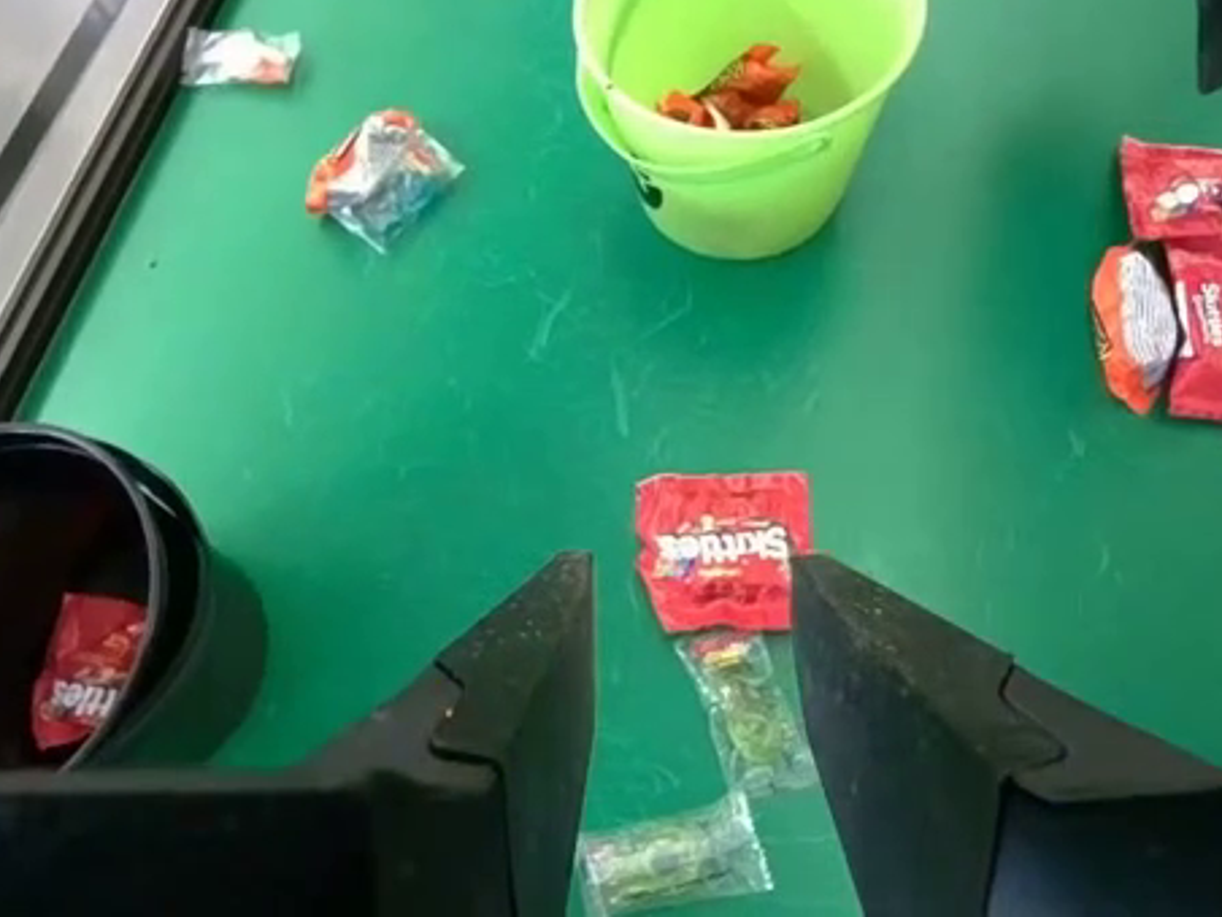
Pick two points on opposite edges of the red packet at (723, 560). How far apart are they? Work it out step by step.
Actual size ≈ 6.9 cm
Opposite edges: (723, 477), (723, 626)
Size in the image = 626 - 477 = 149 px
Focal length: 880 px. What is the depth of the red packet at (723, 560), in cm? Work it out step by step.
Depth = focal length · actual size / size in the image = 880 · 6.9 / 149 = 40.8 cm
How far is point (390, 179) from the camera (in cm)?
48.0
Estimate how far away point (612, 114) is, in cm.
37.6
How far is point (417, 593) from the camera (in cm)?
40.9
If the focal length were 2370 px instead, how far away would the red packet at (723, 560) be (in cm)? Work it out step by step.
Depth = focal length · actual size / size in the image = 2370 · 6.9 / 149 = 109.8 cm
